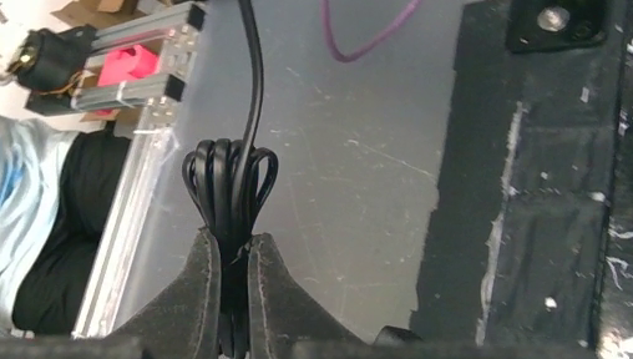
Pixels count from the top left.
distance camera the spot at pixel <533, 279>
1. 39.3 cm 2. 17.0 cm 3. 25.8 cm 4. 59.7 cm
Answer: 1. 39.3 cm
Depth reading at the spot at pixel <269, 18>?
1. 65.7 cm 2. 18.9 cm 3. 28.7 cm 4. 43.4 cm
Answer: 1. 65.7 cm
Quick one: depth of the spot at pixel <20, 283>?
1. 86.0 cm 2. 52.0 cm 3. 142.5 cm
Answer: 1. 86.0 cm
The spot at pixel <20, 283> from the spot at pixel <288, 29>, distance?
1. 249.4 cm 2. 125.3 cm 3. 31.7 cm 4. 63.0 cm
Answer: 4. 63.0 cm
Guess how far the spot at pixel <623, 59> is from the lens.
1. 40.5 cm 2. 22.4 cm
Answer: 1. 40.5 cm
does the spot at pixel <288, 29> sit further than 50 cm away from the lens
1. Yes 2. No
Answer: 1. Yes
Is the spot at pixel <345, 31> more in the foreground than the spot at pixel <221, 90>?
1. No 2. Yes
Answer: 2. Yes
